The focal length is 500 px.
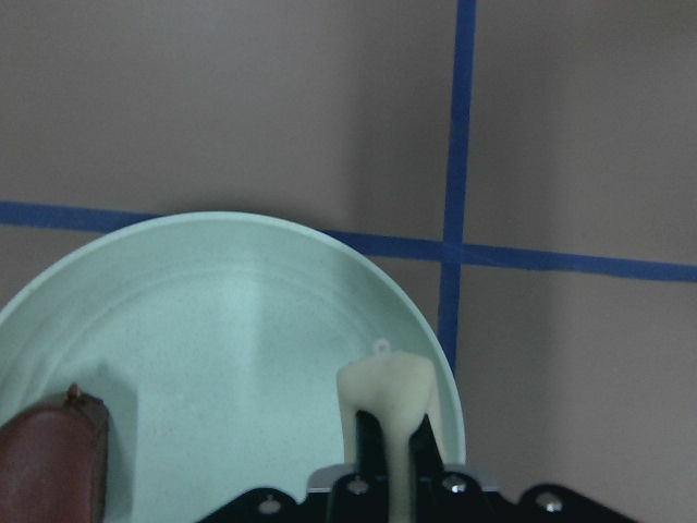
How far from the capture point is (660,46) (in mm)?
282

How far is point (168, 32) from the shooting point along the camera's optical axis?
23.3 centimetres

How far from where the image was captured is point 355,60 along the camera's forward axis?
0.249 m

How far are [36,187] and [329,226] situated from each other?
0.130m

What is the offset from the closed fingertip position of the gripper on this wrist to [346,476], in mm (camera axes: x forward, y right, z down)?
(-44, -13, -8)

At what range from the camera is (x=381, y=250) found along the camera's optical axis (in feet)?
0.813

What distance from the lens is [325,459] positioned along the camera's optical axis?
0.235 metres

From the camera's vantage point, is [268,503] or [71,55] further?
[71,55]

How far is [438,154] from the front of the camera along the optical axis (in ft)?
0.838

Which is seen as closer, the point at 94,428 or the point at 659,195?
the point at 94,428

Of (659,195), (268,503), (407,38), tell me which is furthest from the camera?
(659,195)

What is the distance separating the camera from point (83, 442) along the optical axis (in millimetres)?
189

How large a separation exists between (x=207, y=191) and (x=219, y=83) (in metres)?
0.051

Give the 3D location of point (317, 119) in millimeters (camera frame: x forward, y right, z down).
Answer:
(244, -17, -69)

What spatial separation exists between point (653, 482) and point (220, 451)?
0.763 feet

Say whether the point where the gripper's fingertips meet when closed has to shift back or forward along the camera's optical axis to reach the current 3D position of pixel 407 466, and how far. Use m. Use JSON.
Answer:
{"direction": "back", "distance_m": 0.027}

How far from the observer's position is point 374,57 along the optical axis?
9.86 inches

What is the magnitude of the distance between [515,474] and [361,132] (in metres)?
0.191

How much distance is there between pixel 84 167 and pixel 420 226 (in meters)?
0.158

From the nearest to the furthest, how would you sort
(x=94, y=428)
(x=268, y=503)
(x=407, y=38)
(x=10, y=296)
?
(x=268, y=503)
(x=94, y=428)
(x=10, y=296)
(x=407, y=38)

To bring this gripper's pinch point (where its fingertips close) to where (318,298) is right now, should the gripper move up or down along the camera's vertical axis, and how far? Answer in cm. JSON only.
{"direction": "up", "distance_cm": 4.1}

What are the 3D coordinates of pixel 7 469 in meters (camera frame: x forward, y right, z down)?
(0.178, -0.123, 0.074)

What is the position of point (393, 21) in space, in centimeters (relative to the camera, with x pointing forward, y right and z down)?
(25.3, 2.0, -12.0)

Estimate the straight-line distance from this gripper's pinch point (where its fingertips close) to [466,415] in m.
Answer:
0.106

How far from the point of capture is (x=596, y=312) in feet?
0.887

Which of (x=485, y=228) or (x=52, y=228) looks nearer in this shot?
(x=52, y=228)

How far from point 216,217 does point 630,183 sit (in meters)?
0.220
